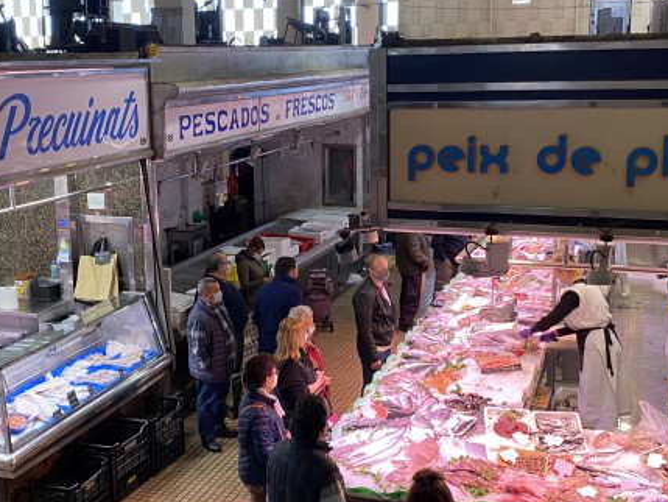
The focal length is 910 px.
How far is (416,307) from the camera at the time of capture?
11.0 metres

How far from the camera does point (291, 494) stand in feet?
14.7

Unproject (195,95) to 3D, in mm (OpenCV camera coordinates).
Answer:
(-1210, -1353, 7851)

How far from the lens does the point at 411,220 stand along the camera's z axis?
175 inches

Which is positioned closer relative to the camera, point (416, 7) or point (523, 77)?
point (523, 77)

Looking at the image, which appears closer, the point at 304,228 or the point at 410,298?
the point at 410,298

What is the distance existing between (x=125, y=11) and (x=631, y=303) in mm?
16726

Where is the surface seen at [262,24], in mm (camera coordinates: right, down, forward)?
(-1682, -5323, 21162)

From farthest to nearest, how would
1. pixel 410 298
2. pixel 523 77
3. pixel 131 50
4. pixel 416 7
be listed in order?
1. pixel 416 7
2. pixel 410 298
3. pixel 131 50
4. pixel 523 77

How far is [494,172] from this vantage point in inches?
169

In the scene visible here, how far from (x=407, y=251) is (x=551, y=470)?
5.08 meters

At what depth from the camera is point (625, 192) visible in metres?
4.15

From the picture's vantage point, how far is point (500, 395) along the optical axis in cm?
680

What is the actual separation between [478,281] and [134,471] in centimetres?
421

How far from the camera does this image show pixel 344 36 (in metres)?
14.7

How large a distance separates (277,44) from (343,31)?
2.89 meters

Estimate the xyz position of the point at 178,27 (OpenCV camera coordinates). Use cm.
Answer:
(-171, -246, 986)

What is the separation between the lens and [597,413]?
6430 mm

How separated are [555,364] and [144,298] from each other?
3.60 m

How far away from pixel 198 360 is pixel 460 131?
410cm

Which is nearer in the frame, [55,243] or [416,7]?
[55,243]

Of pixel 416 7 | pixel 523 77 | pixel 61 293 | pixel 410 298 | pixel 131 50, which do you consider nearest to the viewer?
pixel 523 77

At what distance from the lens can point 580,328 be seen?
6.53 meters
